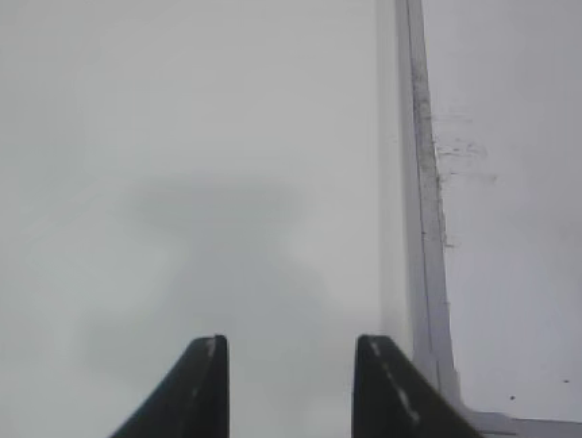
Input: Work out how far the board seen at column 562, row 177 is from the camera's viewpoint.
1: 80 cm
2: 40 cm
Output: 2
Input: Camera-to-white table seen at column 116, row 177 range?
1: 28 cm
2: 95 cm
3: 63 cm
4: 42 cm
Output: 4
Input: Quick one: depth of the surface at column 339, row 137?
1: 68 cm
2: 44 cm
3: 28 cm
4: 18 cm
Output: 2
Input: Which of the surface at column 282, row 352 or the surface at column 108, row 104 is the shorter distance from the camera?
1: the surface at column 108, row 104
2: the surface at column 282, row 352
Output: 2
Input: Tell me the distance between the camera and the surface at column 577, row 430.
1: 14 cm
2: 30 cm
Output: 2
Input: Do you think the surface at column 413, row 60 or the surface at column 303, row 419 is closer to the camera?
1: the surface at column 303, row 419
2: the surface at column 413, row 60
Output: 1
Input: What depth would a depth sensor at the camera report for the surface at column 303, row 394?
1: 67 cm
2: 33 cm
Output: 2
